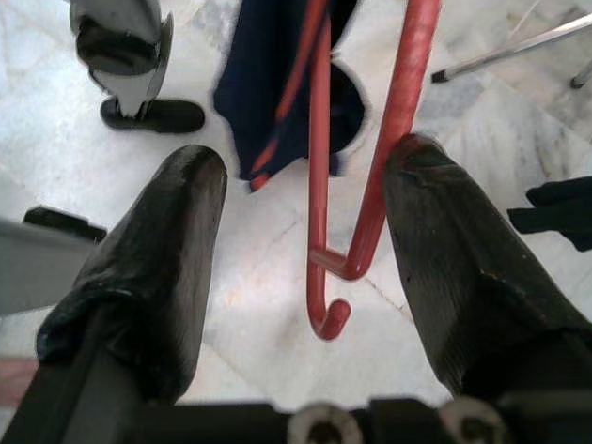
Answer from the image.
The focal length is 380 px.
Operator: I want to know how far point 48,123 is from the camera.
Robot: 26.9 inches
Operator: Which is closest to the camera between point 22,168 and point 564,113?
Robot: Point 22,168
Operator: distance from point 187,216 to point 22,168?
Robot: 30.0 inches
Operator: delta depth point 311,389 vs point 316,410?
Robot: 26.3 inches
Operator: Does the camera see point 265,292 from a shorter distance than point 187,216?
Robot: No
